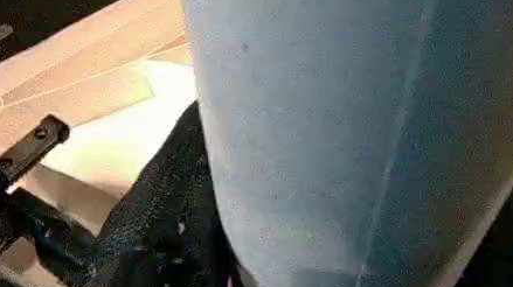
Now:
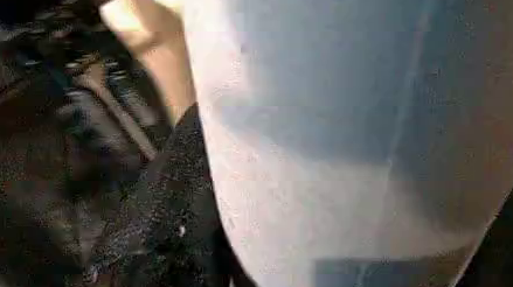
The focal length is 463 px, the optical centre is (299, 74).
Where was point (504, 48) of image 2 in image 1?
on the gripper
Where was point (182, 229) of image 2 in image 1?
on the gripper
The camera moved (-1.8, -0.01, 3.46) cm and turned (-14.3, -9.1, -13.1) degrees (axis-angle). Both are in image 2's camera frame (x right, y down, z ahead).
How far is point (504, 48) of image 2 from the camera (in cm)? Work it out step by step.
Match in image 1: it moves with the camera, so can't triangulate
Depth ~ 4.7 cm
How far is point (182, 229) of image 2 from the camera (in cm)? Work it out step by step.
Match in image 1: it moves with the camera, so can't triangulate
Depth ~ 6.8 cm
